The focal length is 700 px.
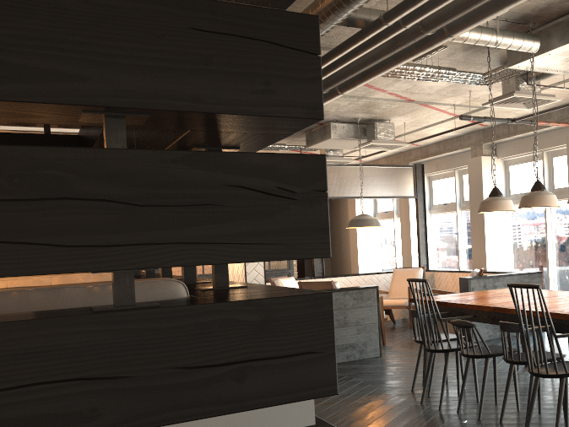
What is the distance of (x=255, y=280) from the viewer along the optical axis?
9170mm

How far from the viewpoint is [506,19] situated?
219 inches

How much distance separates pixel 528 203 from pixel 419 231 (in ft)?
25.2

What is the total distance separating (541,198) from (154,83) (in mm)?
4135

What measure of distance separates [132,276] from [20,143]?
5135mm

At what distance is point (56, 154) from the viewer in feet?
6.22

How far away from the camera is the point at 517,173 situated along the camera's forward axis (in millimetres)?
11167

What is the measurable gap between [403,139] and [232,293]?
10433mm

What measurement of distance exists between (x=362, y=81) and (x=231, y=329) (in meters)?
4.54

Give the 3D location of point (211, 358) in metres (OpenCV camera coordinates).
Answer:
(-0.17, 0.37, 1.96)

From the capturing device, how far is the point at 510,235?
11.4 meters

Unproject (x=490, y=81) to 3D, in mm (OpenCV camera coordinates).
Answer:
(1769, -1219, 6243)

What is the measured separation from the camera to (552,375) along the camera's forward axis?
3.99m

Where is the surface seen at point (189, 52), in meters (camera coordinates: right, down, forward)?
(-0.22, -0.40, 1.99)

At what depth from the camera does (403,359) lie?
7885 millimetres

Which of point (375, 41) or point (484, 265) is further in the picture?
point (484, 265)

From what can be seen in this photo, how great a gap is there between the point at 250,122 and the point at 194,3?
33cm

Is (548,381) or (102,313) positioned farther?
(548,381)

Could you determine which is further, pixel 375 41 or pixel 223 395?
pixel 375 41

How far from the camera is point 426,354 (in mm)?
6363

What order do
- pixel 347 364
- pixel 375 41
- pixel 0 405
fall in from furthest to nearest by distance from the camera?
pixel 347 364, pixel 375 41, pixel 0 405

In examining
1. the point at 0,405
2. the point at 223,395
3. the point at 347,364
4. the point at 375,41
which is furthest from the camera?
the point at 347,364

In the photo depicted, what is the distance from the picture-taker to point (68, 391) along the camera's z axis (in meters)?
1.87
